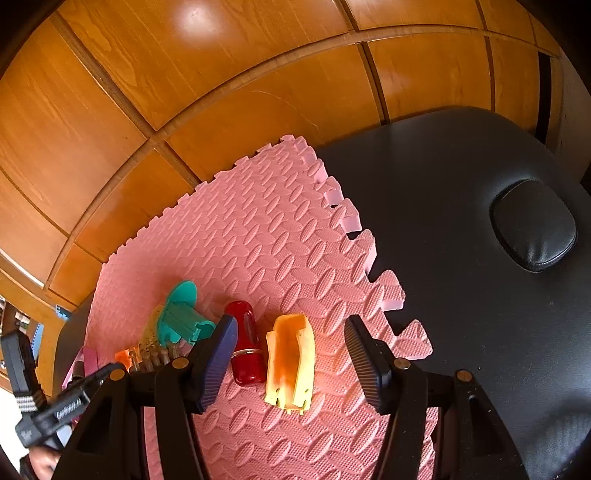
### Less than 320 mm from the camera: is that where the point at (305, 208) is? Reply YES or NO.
YES

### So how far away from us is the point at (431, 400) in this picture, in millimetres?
61 mm

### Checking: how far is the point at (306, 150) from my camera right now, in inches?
12.2 in

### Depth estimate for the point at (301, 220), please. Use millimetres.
239 mm

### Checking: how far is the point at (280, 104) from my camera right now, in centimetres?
31.9 cm

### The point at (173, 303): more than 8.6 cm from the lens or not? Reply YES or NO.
YES

